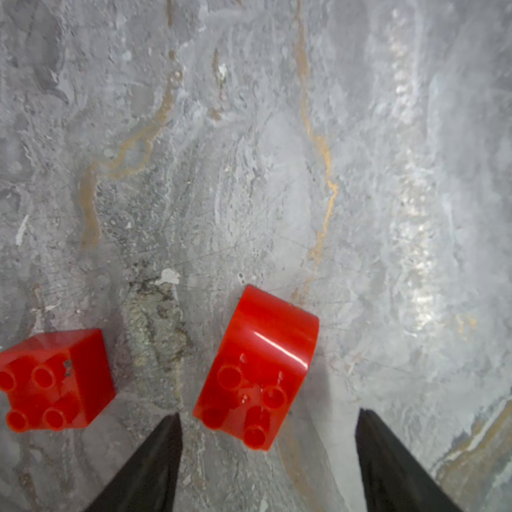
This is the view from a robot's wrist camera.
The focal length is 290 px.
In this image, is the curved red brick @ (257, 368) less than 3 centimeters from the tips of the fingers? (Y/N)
Y

